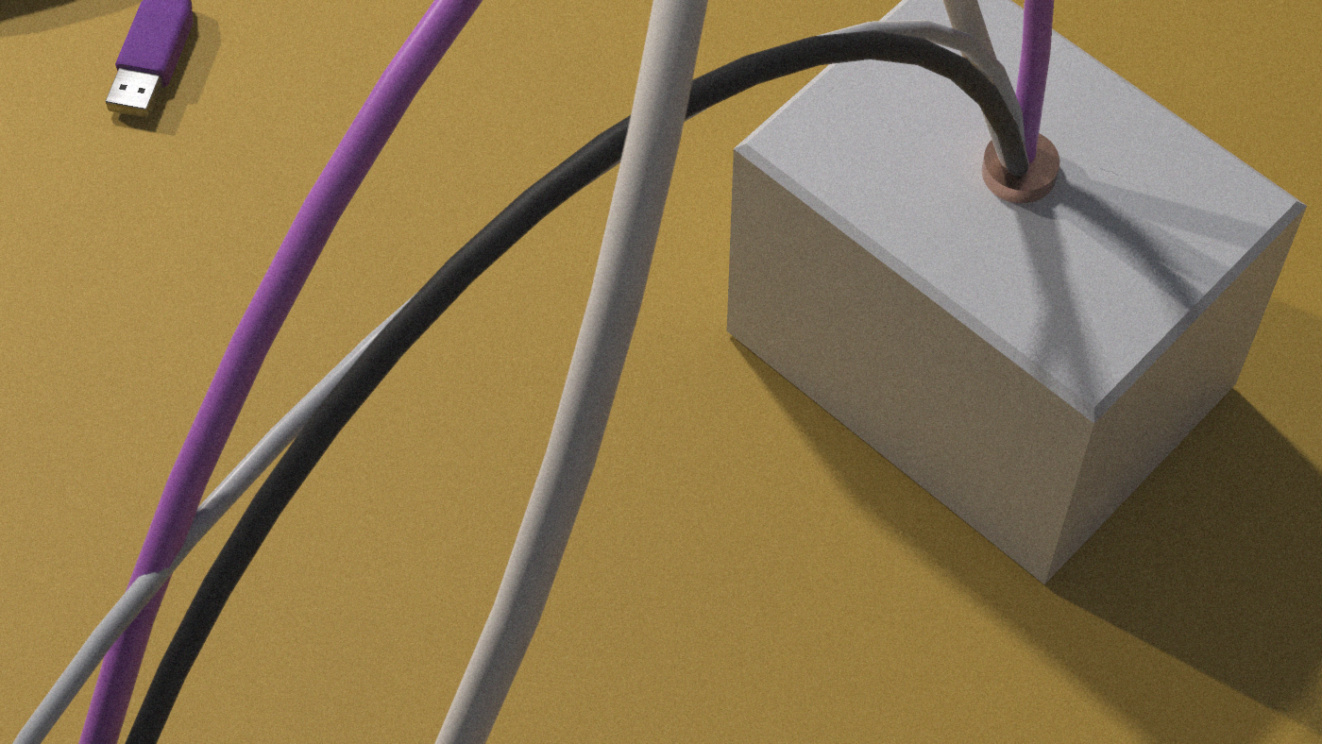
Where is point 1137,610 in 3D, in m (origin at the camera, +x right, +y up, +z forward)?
(0.116, -0.058, 0.596)

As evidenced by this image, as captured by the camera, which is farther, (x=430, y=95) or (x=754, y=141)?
(x=430, y=95)

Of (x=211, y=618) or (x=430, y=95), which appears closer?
(x=211, y=618)

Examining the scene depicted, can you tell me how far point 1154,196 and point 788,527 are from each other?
12.4cm

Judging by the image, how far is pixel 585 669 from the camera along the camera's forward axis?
589 mm

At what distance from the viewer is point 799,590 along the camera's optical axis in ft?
1.966

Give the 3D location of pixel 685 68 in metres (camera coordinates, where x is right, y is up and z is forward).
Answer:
(0.003, 0.038, 0.307)

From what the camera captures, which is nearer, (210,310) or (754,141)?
(754,141)

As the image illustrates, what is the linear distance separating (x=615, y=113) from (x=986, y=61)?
0.576 ft

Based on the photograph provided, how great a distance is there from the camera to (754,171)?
56.4cm

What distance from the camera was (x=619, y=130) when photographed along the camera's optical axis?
0.364 meters

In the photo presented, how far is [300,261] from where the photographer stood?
1.273ft

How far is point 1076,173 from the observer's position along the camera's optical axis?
0.558 m

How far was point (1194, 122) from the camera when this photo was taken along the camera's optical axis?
2.197 ft

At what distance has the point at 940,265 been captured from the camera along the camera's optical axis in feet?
1.789

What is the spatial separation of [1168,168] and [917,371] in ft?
0.243

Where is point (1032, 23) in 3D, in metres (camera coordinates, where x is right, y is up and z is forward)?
(0.080, 0.075, 0.527)

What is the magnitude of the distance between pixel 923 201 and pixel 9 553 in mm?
242

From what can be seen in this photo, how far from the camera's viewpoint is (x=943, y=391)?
1.864 ft

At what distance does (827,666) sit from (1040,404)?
92 millimetres

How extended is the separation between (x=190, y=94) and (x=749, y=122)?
0.155 meters

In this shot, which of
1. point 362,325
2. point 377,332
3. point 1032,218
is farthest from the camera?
point 362,325

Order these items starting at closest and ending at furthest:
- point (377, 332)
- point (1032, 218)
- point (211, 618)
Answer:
point (211, 618) → point (377, 332) → point (1032, 218)
